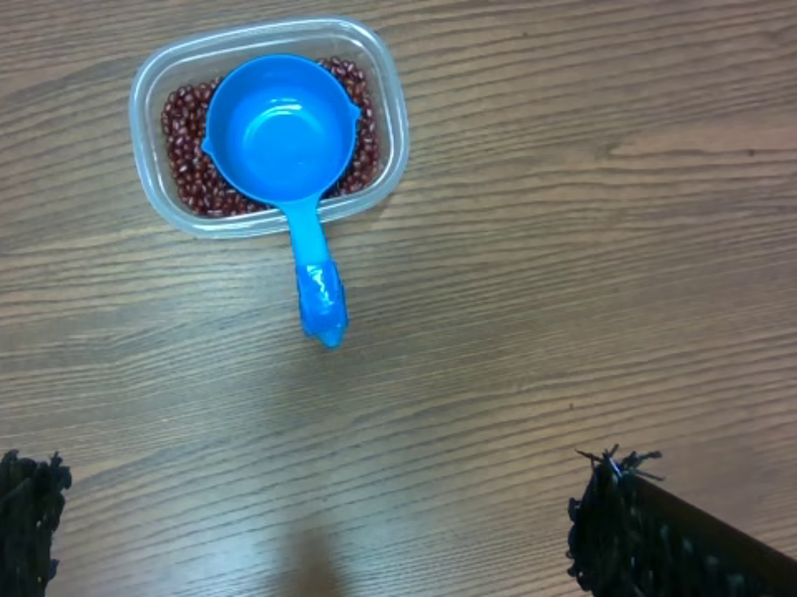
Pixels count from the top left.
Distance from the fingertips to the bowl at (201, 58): 11.6 in.
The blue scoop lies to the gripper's left.
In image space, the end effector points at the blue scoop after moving up.
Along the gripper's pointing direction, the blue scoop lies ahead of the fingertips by 11.7 in.
